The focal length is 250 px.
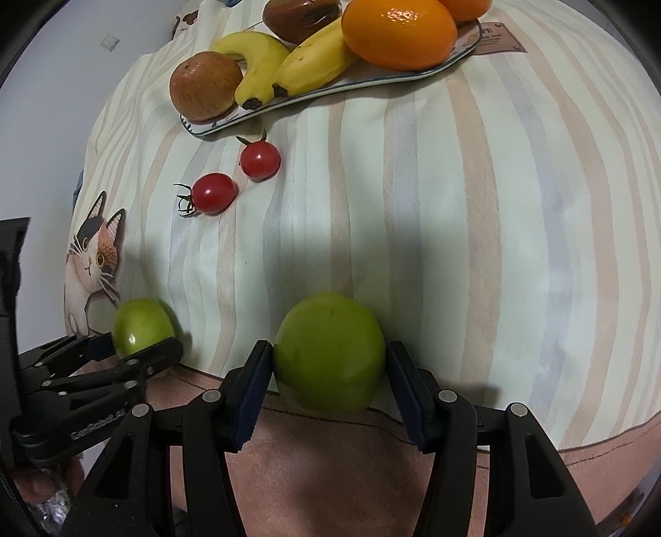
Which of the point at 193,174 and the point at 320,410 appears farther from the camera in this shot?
the point at 193,174

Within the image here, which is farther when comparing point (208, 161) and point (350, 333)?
point (208, 161)

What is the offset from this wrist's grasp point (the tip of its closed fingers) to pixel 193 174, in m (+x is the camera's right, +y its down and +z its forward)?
(-0.102, -0.114, 0.032)

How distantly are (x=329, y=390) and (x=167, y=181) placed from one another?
0.191m

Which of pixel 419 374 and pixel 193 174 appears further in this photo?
pixel 193 174

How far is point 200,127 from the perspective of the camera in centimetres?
16.7

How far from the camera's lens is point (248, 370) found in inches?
3.41

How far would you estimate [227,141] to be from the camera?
0.522 feet

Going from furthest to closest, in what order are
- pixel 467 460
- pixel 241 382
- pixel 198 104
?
pixel 198 104
pixel 241 382
pixel 467 460

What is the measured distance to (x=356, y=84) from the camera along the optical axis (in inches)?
4.46

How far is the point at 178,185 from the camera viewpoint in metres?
0.163

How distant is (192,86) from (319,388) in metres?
0.226

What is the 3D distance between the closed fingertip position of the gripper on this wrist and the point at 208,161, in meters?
0.155

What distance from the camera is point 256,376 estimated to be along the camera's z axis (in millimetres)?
85

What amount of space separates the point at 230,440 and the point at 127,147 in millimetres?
291

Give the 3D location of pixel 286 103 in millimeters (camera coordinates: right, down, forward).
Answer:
(-26, -111, 135)

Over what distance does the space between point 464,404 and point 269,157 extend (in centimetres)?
15.0

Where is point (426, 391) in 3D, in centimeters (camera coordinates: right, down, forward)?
(3.2, 3.7, 7.3)

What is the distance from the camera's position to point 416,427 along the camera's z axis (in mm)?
65

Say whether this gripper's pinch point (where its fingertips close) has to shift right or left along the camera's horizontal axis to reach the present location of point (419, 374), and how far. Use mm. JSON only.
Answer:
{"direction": "right", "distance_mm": 32}

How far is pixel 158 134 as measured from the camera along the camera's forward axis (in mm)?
165

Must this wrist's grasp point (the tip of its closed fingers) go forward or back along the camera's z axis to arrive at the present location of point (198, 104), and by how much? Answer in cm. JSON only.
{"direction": "forward", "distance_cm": 2.7}

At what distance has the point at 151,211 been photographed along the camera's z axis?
16.9 cm

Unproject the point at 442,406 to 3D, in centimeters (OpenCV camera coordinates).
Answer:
(3.5, 3.9, 6.5)

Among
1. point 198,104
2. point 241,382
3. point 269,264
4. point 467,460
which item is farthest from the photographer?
point 198,104

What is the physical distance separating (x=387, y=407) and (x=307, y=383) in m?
0.053
